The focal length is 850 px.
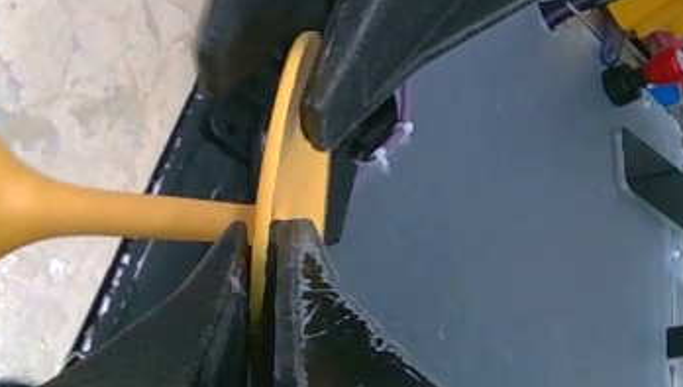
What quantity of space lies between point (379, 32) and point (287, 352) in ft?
0.23

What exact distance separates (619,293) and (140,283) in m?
0.47

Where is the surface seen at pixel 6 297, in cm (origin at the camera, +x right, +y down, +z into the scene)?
(-15.0, 4.6, 38.1)

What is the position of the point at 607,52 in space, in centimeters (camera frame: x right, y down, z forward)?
(27.4, -14.7, 86.7)

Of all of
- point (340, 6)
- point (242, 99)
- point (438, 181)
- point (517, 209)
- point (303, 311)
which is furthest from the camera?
point (517, 209)

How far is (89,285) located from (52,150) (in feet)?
0.23

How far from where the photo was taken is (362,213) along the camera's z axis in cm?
54.9

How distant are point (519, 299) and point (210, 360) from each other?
57.8 centimetres

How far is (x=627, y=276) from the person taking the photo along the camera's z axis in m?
0.77

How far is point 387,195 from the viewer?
571 mm

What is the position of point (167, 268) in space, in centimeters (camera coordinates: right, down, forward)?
(-9.0, 3.8, 44.0)

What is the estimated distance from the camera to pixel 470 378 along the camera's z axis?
581mm

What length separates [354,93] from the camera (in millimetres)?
146

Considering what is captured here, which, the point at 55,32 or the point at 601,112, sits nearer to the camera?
the point at 55,32

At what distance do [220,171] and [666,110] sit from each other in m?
0.62

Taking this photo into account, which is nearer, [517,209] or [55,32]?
[55,32]

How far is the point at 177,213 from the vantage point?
5.81 inches

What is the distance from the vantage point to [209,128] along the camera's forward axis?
0.48 meters

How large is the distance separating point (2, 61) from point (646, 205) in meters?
0.63

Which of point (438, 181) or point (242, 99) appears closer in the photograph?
point (242, 99)

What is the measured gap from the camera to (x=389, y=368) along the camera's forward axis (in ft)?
0.29

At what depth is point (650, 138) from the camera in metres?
0.88

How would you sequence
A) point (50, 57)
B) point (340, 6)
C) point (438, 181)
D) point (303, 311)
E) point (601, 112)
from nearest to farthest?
1. point (303, 311)
2. point (340, 6)
3. point (50, 57)
4. point (438, 181)
5. point (601, 112)
